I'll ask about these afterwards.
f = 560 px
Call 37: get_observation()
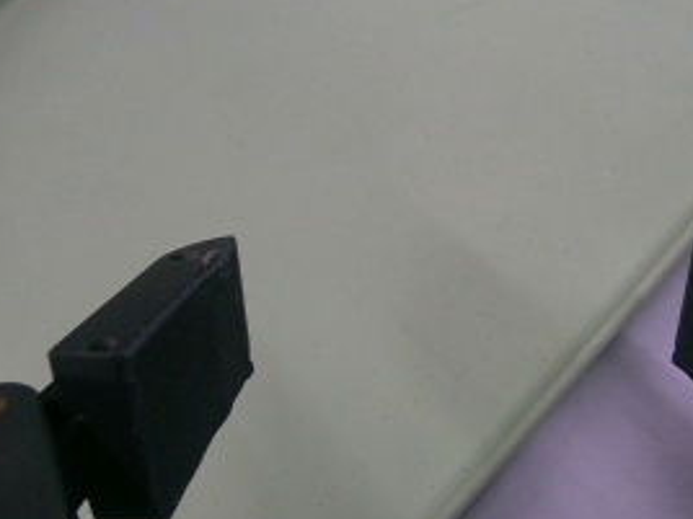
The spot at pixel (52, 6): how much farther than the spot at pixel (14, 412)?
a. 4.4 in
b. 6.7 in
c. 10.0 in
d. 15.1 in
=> c. 10.0 in
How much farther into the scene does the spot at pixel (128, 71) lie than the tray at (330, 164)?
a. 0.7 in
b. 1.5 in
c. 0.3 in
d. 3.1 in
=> d. 3.1 in
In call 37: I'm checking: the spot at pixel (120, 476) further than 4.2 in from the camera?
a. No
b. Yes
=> a. No
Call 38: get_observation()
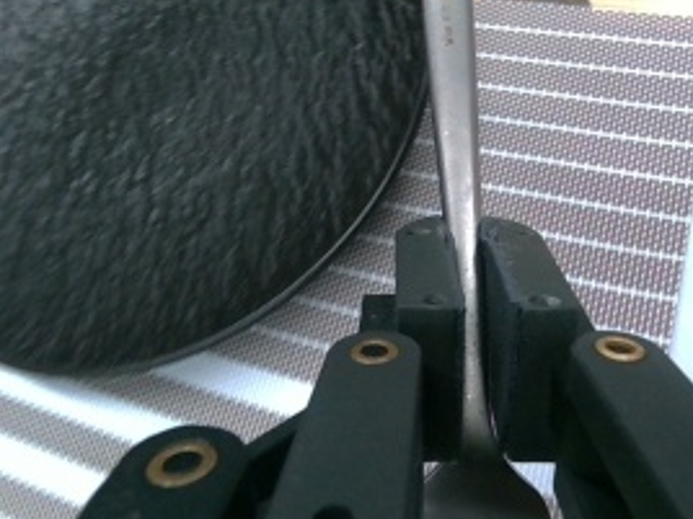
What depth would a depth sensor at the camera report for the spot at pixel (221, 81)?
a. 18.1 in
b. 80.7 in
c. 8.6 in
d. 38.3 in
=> c. 8.6 in
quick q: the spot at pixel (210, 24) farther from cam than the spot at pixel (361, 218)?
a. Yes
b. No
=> a. Yes
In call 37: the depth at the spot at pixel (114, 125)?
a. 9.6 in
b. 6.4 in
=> a. 9.6 in
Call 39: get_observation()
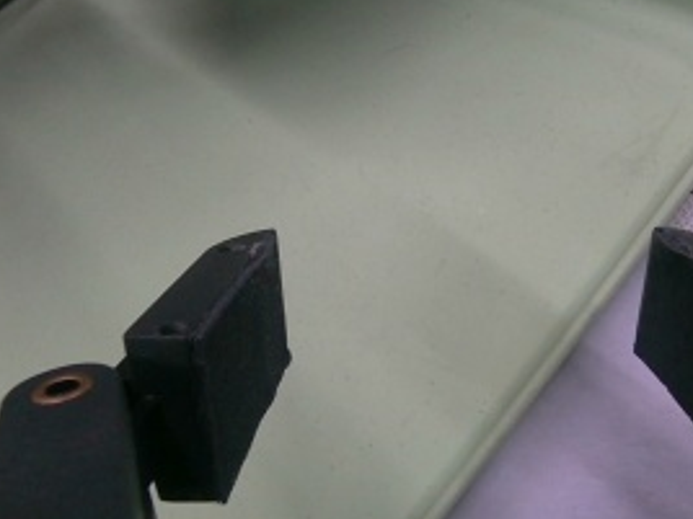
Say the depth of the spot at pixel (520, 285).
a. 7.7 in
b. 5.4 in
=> b. 5.4 in
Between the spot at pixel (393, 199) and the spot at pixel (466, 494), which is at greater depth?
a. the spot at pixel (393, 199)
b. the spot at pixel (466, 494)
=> a. the spot at pixel (393, 199)
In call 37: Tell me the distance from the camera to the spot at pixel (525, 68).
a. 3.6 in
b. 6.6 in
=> b. 6.6 in
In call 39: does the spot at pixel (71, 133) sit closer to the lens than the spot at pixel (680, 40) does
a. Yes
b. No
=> b. No
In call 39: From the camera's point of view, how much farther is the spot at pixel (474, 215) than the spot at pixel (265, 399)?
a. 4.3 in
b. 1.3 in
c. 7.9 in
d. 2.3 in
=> d. 2.3 in
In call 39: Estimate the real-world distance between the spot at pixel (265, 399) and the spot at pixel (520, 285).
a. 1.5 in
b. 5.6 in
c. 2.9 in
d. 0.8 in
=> c. 2.9 in
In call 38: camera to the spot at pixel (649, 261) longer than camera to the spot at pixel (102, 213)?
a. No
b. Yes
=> a. No
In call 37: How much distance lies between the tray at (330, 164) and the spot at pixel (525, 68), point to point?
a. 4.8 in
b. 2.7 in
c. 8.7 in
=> b. 2.7 in
